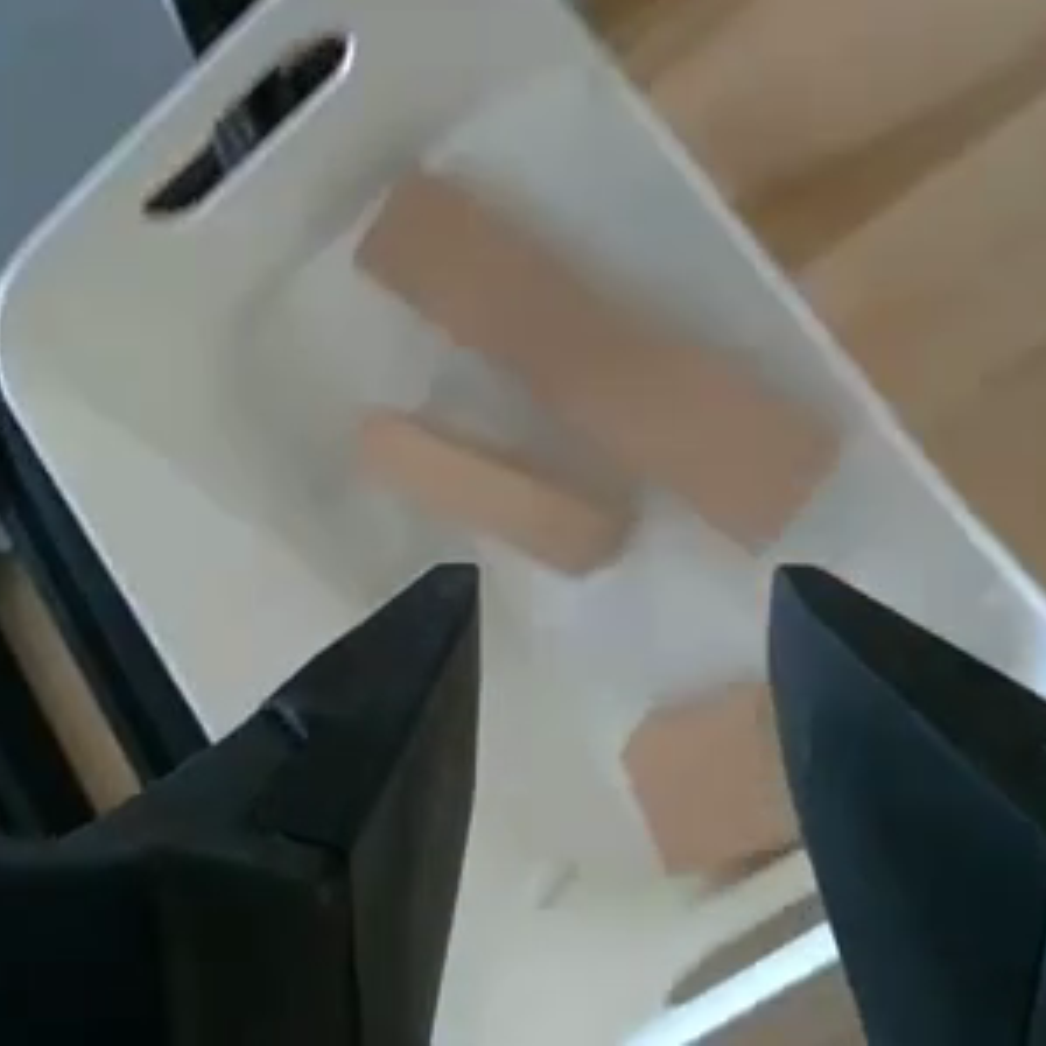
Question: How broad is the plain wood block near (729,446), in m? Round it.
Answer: roughly 0.03 meters

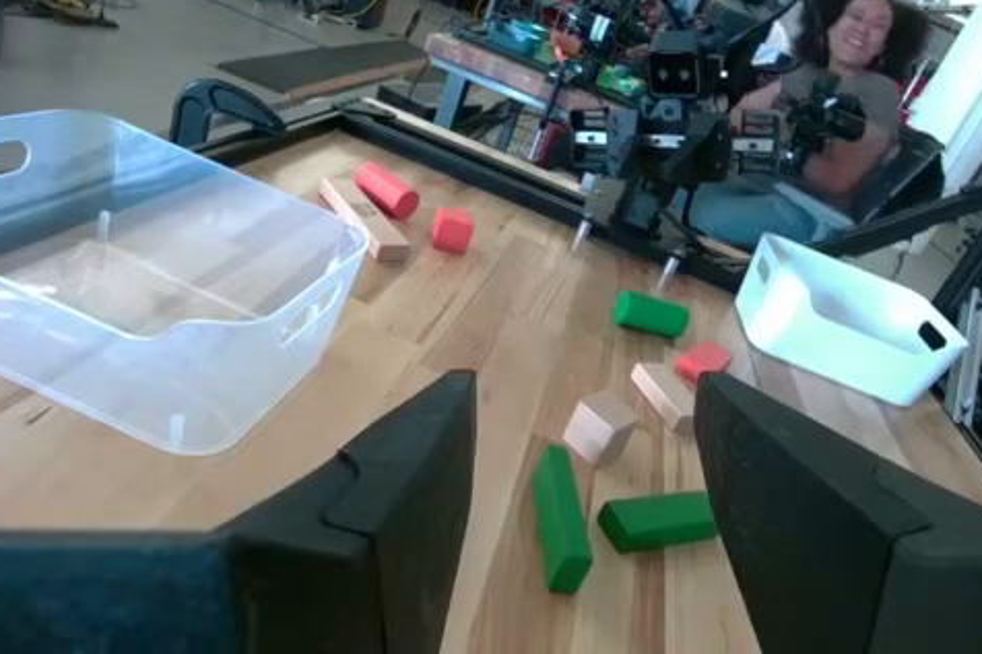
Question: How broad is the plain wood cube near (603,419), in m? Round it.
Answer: roughly 0.03 meters

